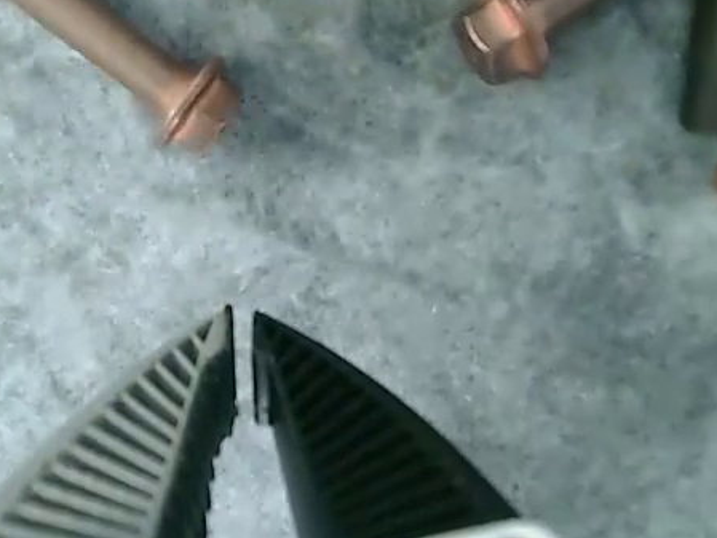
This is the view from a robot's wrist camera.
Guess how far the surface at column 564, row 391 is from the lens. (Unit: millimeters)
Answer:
169 millimeters
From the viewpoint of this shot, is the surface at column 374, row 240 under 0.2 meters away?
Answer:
Yes
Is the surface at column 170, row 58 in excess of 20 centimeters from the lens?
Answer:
No
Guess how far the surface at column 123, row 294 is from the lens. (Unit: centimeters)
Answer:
15.0 centimeters
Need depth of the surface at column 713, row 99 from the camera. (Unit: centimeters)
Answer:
13.5 centimeters
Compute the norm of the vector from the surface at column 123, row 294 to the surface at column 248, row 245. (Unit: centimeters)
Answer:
2.9 centimeters
